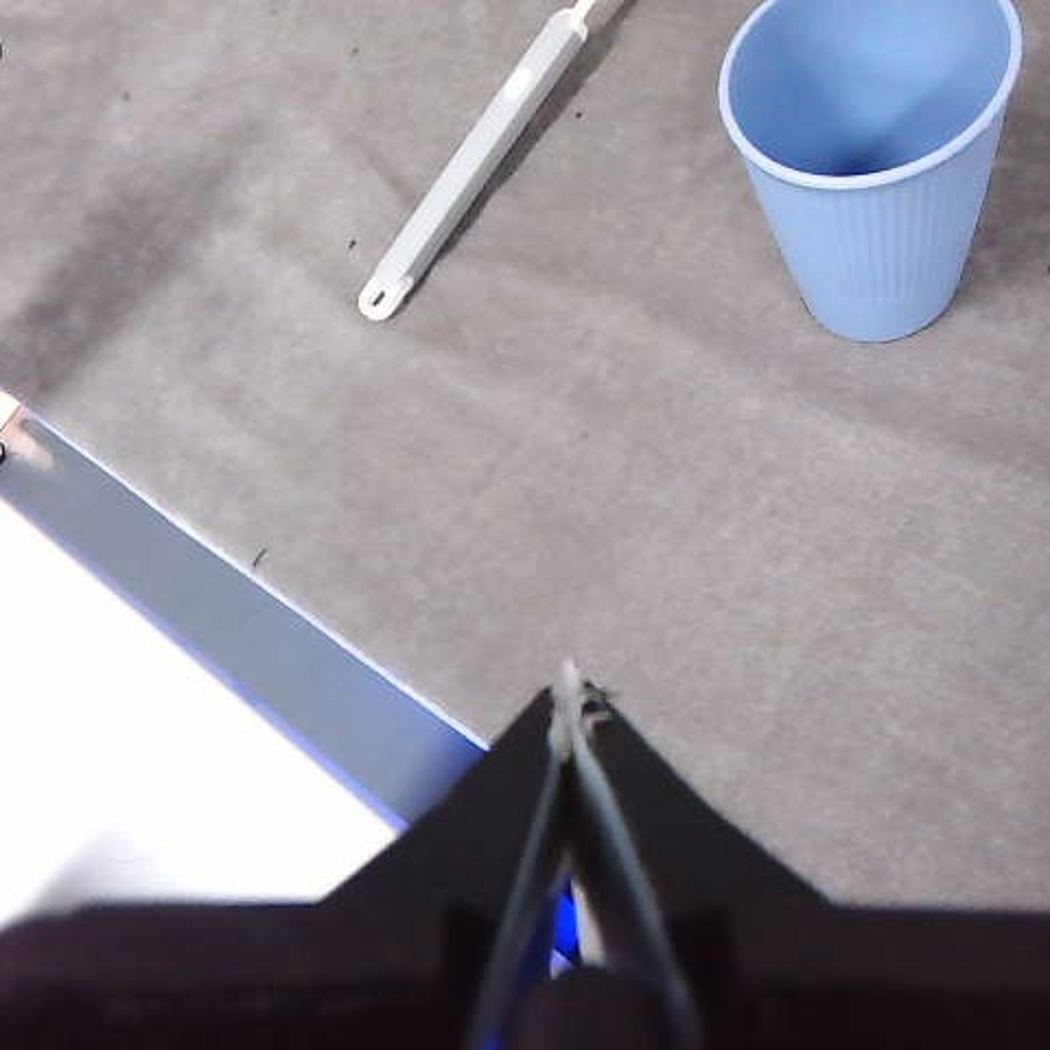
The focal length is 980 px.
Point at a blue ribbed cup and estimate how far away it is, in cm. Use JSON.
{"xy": [862, 108], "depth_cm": 33.1}
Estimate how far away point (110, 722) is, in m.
0.408
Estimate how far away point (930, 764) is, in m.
0.312
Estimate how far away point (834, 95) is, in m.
0.325
